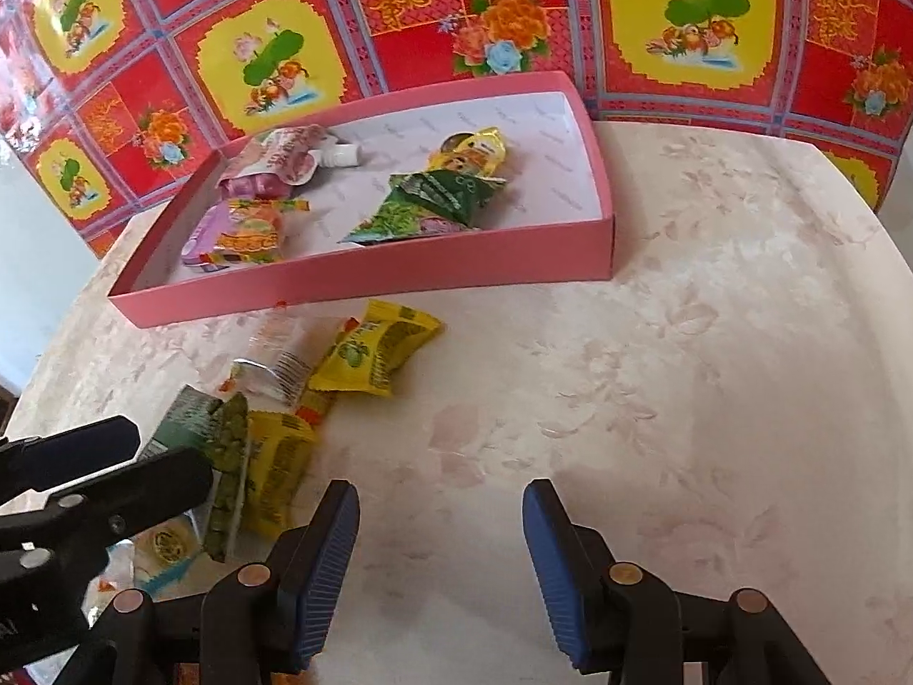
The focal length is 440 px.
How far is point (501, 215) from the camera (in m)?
0.203
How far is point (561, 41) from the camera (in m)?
0.211
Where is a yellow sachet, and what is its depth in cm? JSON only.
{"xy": [364, 357], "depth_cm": 15.5}
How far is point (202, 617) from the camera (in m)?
0.061
